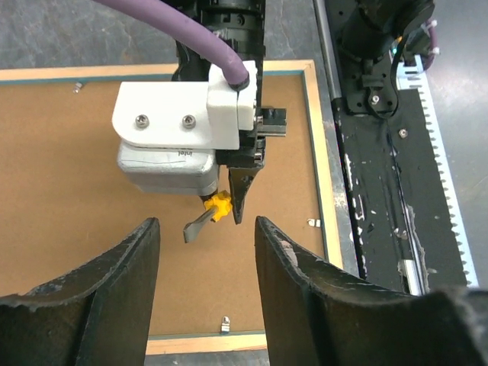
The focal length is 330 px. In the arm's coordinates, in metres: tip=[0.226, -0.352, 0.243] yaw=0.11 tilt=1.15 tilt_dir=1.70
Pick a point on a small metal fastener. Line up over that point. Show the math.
Small metal fastener: at (141, 120)
Spot straight below the gripper: (214, 254)
Offset right in the image: about -0.026 m
Offset up in the image: about 0.041 m
Image right, in the arm's axes = (cos(yaw), sin(yaw)) = (cos(0.11), sin(0.11)) = (0.994, 0.110)
Image up, in the arm's axes = (-sin(yaw), cos(yaw)) = (-0.110, 0.994)
Move = offset right * image right + offset up * image up = -0.026 * (0.994, 0.110) + 0.041 * (-0.110, 0.994) = (-0.030, 0.038) m
Target = tip + move = (0.226, -0.352) + (-0.030, 0.038) = (0.196, -0.314) m
Distance to move = sqrt((-0.030)^2 + 0.038^2) = 0.048 m
Lined up before the move (within 0.02 m)? 0.048 >= 0.02, so no
